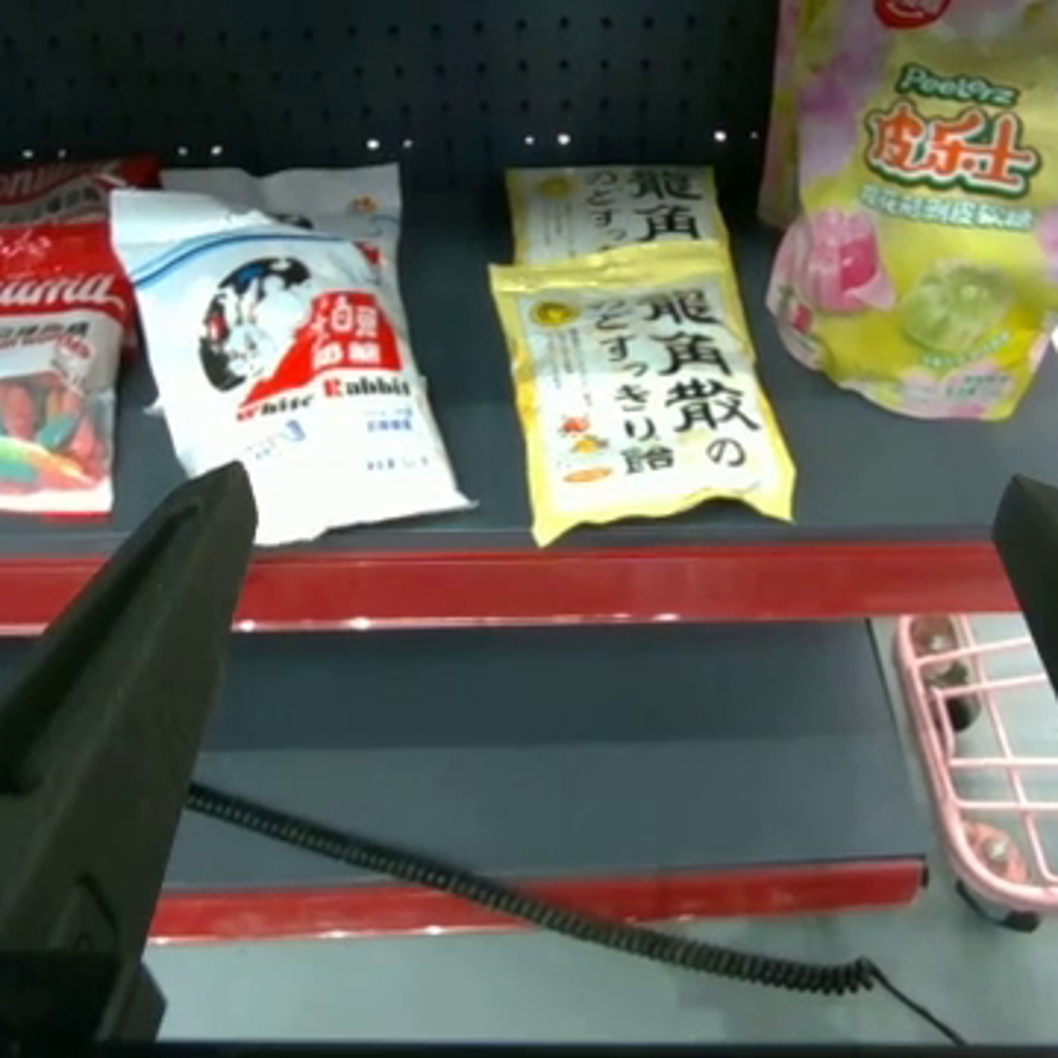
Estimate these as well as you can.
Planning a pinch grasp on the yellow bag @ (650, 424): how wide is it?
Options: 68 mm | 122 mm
122 mm

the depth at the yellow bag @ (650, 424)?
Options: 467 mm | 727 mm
467 mm

